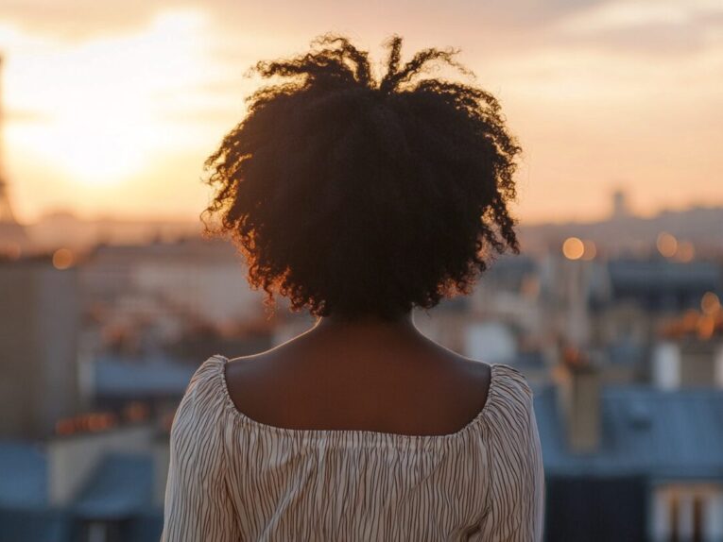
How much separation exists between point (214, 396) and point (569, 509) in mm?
13526

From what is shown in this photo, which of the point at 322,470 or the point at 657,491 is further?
the point at 657,491

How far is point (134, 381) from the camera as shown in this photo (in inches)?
995

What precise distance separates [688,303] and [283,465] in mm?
43979

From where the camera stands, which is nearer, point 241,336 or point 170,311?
point 241,336

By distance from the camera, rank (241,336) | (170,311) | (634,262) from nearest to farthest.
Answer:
1. (241,336)
2. (634,262)
3. (170,311)

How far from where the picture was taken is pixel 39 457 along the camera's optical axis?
18049mm

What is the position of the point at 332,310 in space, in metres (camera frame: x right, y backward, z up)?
(-0.04, -2.59, -0.06)

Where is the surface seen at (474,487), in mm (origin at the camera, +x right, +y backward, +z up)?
(168, -2502, -321)

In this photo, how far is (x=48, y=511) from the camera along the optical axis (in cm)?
1535

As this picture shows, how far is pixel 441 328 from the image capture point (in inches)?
1854

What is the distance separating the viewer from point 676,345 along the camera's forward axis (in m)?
23.9

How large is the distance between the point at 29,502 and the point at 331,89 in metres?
13.7

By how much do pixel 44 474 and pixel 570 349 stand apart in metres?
7.35

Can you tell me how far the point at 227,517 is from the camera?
252 centimetres

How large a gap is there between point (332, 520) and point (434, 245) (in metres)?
0.44

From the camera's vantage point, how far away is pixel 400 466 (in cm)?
247

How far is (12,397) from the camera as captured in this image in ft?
62.7

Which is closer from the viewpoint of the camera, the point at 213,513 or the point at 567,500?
the point at 213,513

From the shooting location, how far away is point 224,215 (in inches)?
103

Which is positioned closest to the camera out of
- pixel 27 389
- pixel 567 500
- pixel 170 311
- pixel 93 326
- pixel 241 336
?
pixel 567 500

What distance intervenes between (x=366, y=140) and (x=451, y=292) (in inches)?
11.9

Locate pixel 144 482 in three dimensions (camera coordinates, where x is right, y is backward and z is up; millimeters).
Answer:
(-2023, -15702, -1966)
